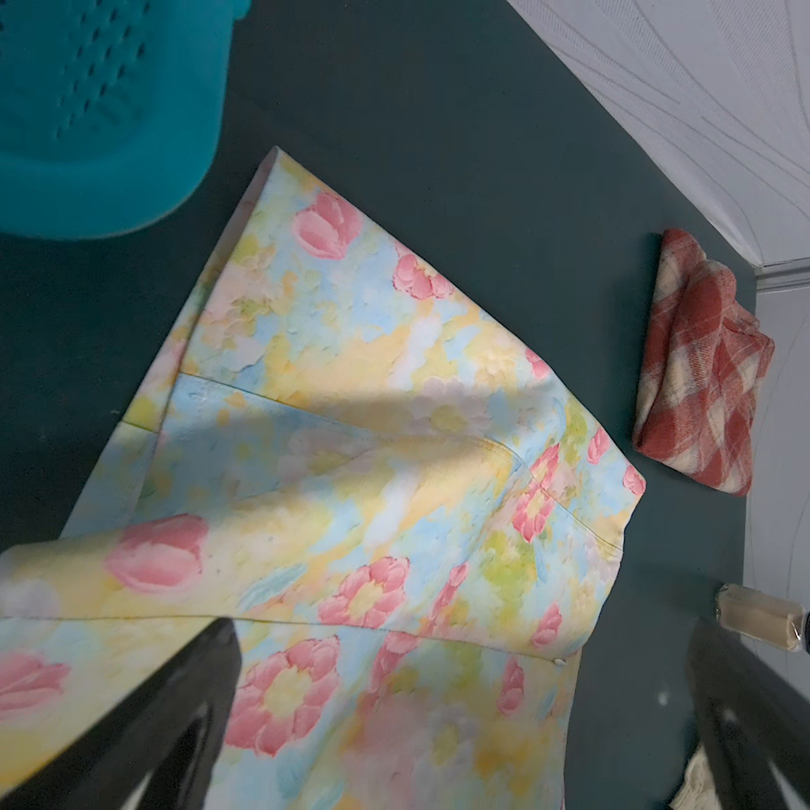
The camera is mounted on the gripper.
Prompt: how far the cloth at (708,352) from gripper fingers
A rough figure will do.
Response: Approximately 16 inches.

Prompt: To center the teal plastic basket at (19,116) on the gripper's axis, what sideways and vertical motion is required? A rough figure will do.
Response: Left 6 inches, up 4 inches.

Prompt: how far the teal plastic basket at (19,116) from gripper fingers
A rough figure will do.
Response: Approximately 9 inches.

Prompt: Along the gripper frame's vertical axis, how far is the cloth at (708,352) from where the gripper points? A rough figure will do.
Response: Down 3 inches.

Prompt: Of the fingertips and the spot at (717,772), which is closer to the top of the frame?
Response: The fingertips.

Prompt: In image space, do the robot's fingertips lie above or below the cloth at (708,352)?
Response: Below.

